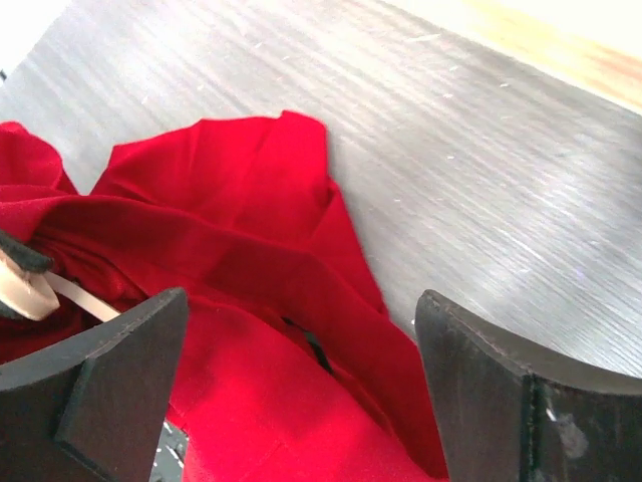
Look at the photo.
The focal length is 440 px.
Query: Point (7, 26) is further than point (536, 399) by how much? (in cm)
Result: 51.6 cm
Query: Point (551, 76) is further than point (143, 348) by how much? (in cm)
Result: 22.8 cm
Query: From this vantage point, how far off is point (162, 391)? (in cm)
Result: 12.3 cm
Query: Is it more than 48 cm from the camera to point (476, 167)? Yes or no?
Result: no
